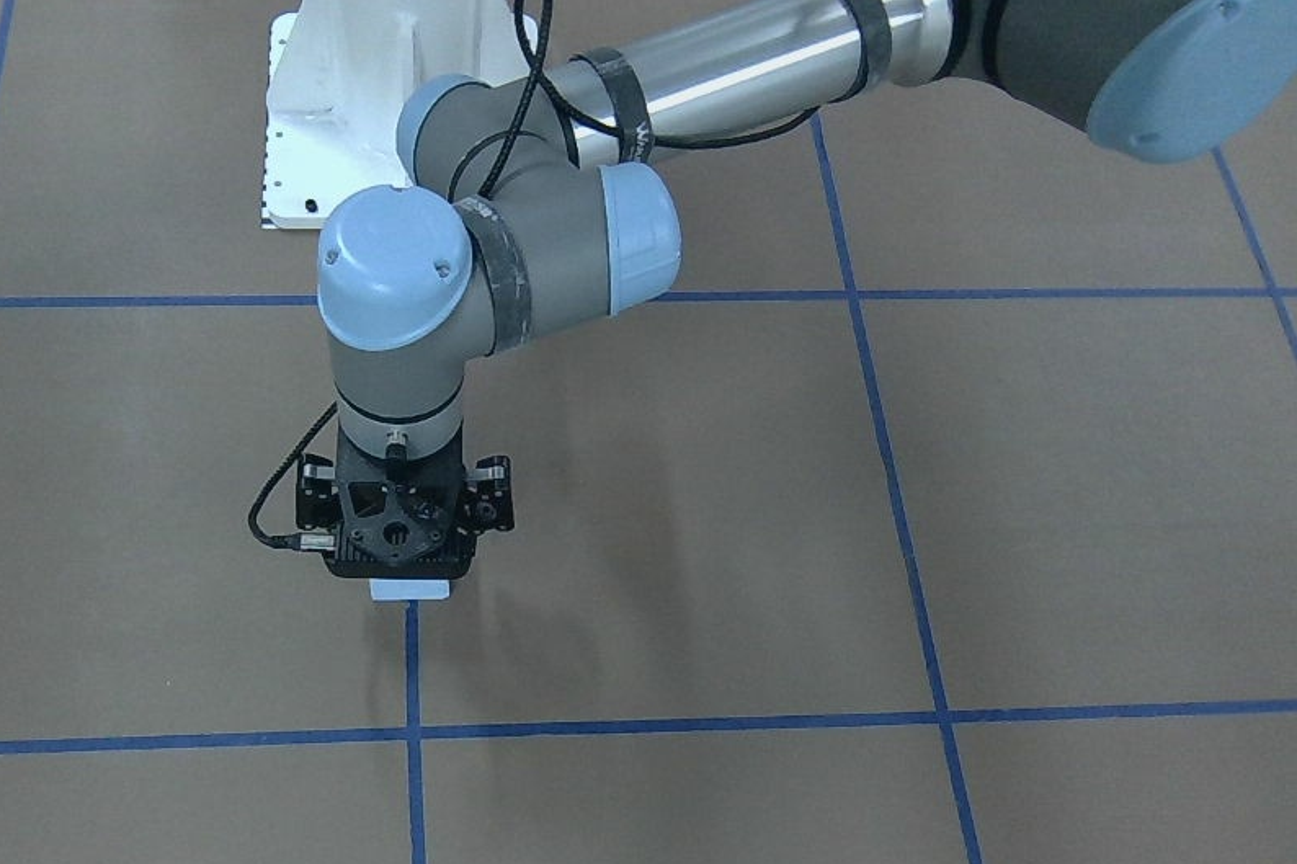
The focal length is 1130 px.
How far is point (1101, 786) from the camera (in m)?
0.845
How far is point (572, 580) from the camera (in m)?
0.891
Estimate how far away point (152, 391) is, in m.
0.949
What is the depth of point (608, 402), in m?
0.963
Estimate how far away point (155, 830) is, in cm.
79.9
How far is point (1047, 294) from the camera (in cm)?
103.0
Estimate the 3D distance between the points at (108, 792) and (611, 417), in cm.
50.0
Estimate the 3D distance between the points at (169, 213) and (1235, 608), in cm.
97.1
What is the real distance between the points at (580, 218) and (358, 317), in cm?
13.0
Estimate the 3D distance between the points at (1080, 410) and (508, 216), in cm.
64.6
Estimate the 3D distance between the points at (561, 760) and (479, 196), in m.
0.406
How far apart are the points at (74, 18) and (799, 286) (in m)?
0.761
